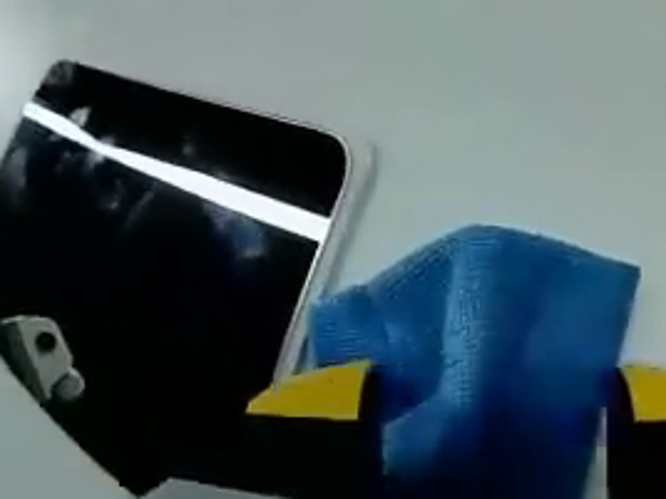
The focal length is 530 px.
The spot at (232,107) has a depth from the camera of 208 mm.
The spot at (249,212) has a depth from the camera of 190 mm.
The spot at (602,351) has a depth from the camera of 127 mm.
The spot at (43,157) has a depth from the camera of 257 mm.
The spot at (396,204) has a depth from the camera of 175 mm.
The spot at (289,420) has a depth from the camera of 93 mm.
